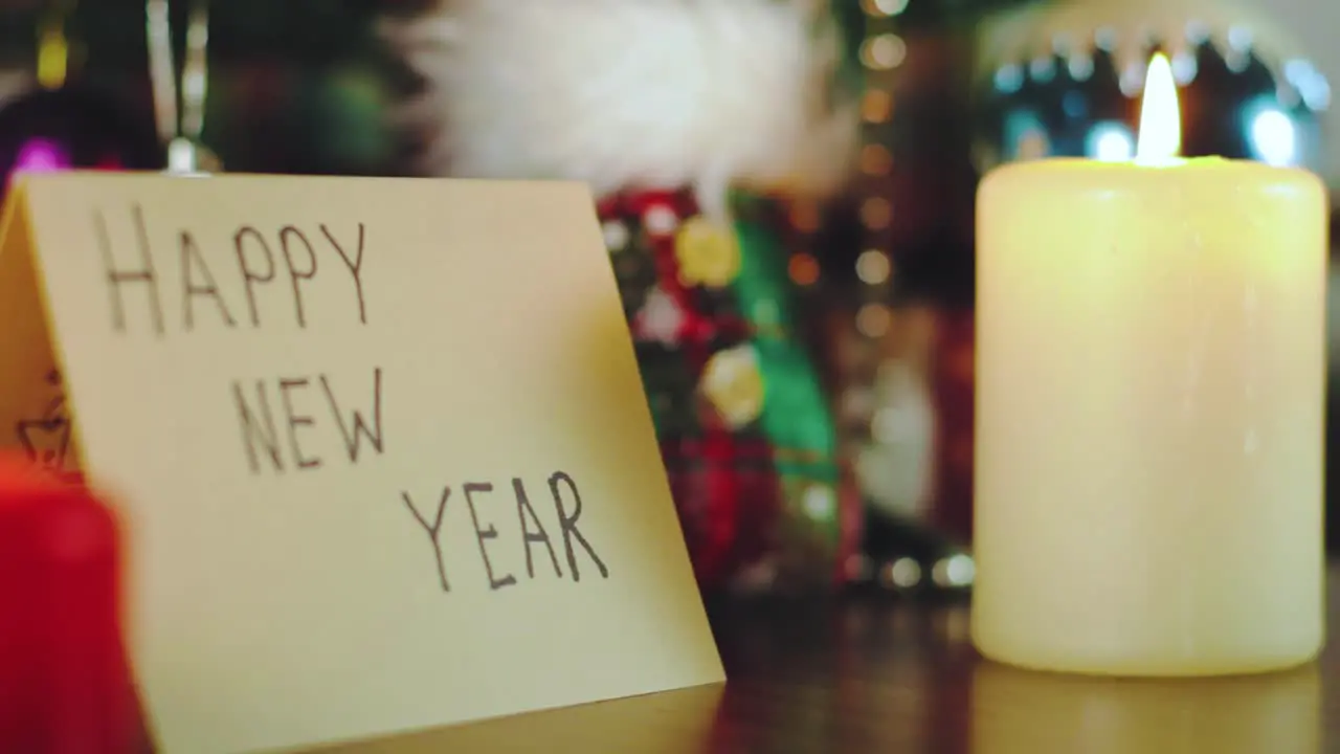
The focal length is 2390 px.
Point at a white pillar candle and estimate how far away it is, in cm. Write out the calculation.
Position in the image: (1149, 411)
Edges: (1149, 673), (1161, 57)
Span in pixels = sqrt((1161 - 1149)^2 + (673 - 57)^2) = 616 px
Physical span: about 11.1 cm
Distance = focal length * physical span / span in pixels = 2390 * 11.1 / 616 = 43.1 cm
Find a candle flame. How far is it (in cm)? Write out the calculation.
Position in the image: (1159, 114)
Edges: (1158, 161), (1161, 52)
Span in pixels = sqrt((1161 - 1158)^2 + (161 - 52)^2) = 109 px
Physical span: about 2.0 cm
Distance = focal length * physical span / span in pixels = 2390 * 2.0 / 109 = 43.9 cm
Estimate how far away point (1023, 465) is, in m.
0.439
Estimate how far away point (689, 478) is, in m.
0.482
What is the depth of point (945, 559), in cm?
53.7
